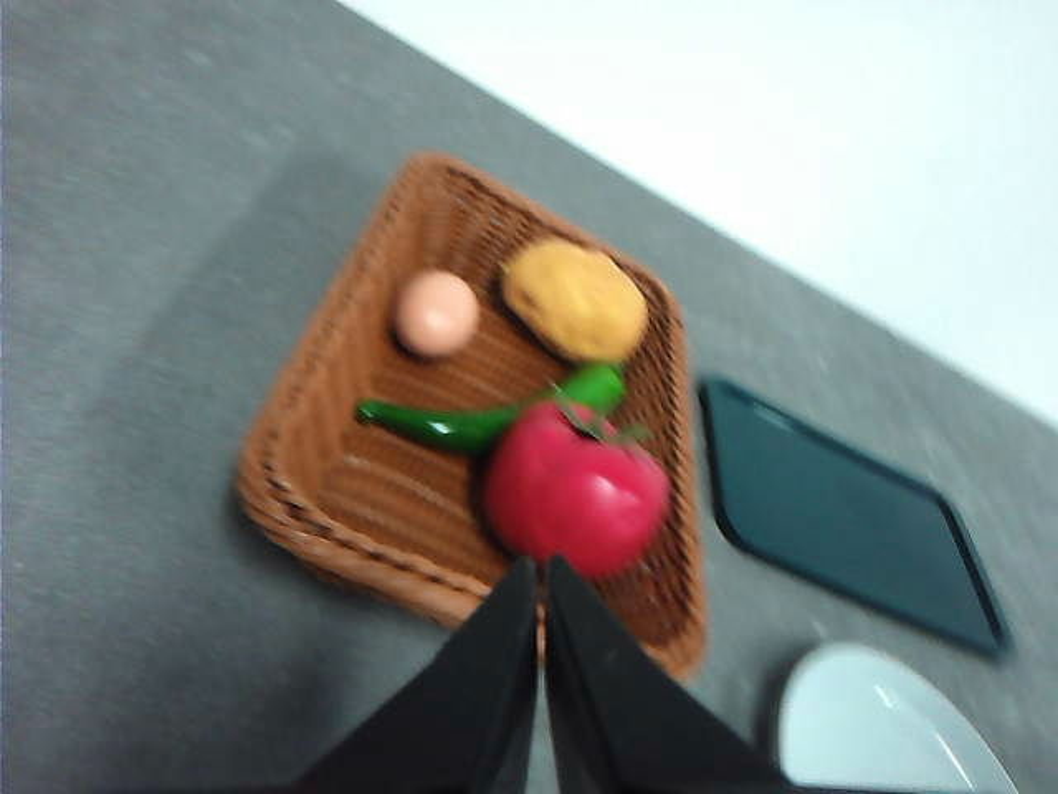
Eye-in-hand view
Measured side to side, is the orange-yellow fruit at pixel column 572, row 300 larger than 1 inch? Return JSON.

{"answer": true}

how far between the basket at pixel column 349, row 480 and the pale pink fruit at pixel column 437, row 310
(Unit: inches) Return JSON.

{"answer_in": 3.9}

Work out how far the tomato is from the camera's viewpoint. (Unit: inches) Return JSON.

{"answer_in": 11.9}

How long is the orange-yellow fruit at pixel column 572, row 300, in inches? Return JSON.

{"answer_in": 3.5}

